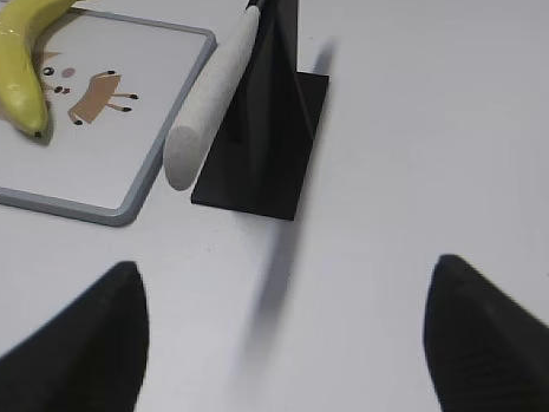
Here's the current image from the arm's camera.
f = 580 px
| nearer item, the banana at x=20, y=57 vs the surface at x=135, y=342 | The surface at x=135, y=342. |
| Distance (the banana at x=20, y=57, the surface at x=393, y=283) | 13 inches. |
| the surface at x=19, y=243 camera range | 16 inches. |
| measured depth of the surface at x=432, y=70 | 20 inches. |
| the surface at x=19, y=1 distance from lens | 20 inches. |
| the surface at x=546, y=28 z distance from camera | 21 inches. |
